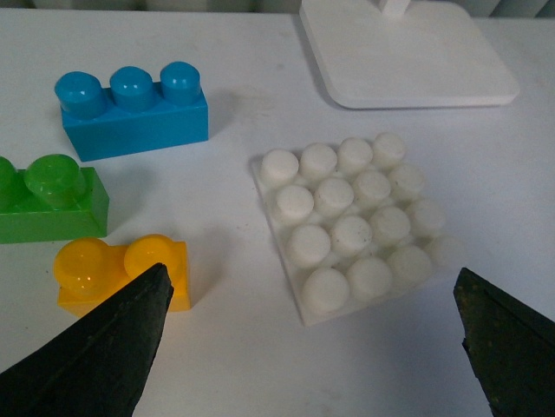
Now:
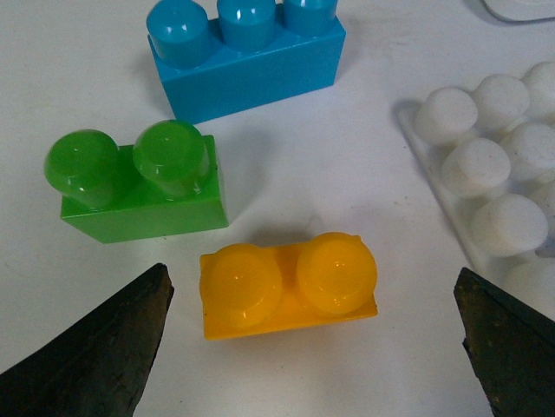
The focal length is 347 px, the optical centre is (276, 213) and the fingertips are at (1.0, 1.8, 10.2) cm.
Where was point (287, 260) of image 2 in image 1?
[121, 251]
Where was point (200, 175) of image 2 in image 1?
[78, 194]
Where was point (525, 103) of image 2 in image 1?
[331, 164]
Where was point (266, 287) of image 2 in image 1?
[98, 264]
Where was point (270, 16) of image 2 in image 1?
[148, 90]
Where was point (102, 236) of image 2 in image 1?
out of view
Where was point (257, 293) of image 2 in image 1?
[91, 266]
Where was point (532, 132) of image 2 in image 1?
[331, 183]
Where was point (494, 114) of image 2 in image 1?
[311, 169]
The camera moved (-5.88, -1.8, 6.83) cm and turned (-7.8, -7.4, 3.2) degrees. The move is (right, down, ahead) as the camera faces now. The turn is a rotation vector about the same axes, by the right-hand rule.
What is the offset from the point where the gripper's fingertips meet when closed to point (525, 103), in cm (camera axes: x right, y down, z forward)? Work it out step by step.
In image 1: (331, 164)
Lens distortion: small
With the camera's turn undone = (331, 164) rotated by (7.8, 7.4, -3.2) degrees = (376, 108)
Shift in x = 376 − 525 = -149 px
Pixels from centre = 376 − 276 = 100 px
Depth = (focal length × move right − pixels from centre × move ahead) ÷ shift = (347 × (-5.88) − 100 × 6.83) ÷ (-149) = (-2040.36 − 683) ÷ (-149) = -2723.36 ÷ (-149) = 18.3 cm
Right of the camera ≈ 13.3 cm
Down from the camera ≈ -5.8 cm
From the fingertips = (right, down, depth) − fingertips = (13.3, -5.8, 18.3) − (1.0, 1.8, 10.2) = (12.3, -7.6, 8.1) cm
Between the fingers? no
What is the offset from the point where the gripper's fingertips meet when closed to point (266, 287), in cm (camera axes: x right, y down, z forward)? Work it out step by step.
In image 1: (98, 264)
Lens distortion: small
With the camera's turn undone = (98, 264) rotated by (7.8, 7.4, -3.2) degrees = (155, 223)
Shift in x = 155 − 266 = -111 px
Pixels from centre = 155 − 276 = -121 px
Depth = (focal length × move right − pixels from centre × move ahead) ÷ shift = (347 × (-5.88) − (-121) × 6.83) ÷ (-111) = (-2040.36 − (-826.43)) ÷ (-111) = -1213.93 ÷ (-111) = 10.9 cm
Right of the camera = (x − centre x) × depth ÷ focal length = (266 − 276) × 10.9 ÷ 347 = -0.3 cm
Down from the camera = (y − centre y) × depth ÷ focal length = (287 − 213) × 10.9 ÷ 347 = 2.3 cm
From the fingertips = (right, down, depth) − fingertips = (-0.3, 2.3, 10.9) − (1.0, 1.8, 10.2) = (-1.3, 0.5, 0.7) cm
Between the fingers? yes
